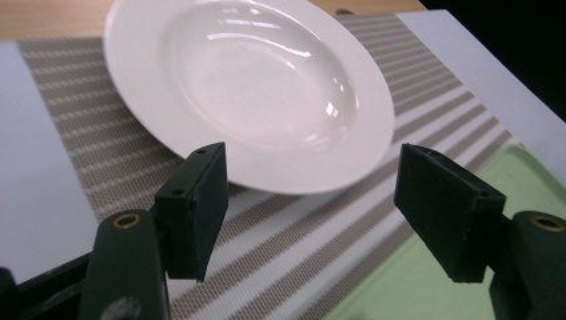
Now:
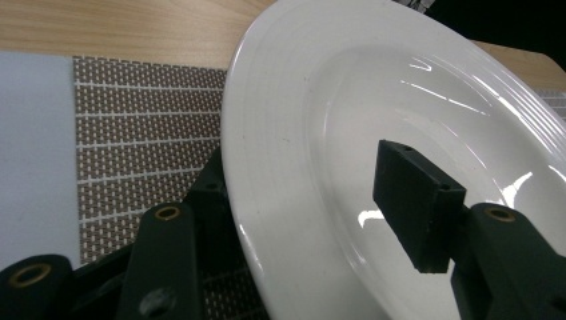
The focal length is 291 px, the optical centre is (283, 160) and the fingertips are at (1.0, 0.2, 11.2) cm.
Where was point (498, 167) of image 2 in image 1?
[307, 65]
